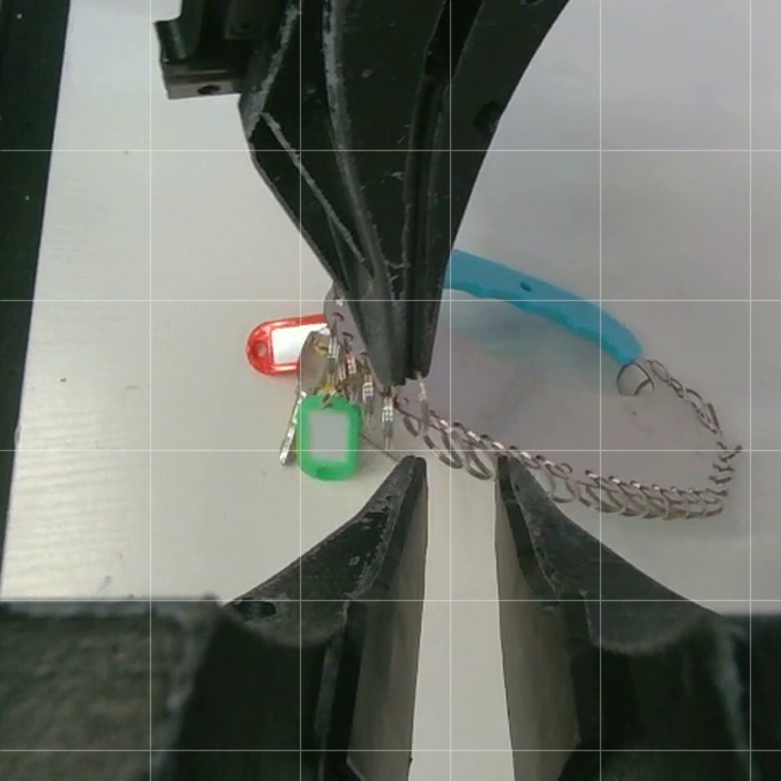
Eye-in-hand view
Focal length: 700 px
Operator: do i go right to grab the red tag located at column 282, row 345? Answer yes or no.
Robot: No.
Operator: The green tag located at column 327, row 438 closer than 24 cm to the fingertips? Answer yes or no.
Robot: Yes.
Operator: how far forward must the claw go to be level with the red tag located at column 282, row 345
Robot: Approximately 11.4 cm.
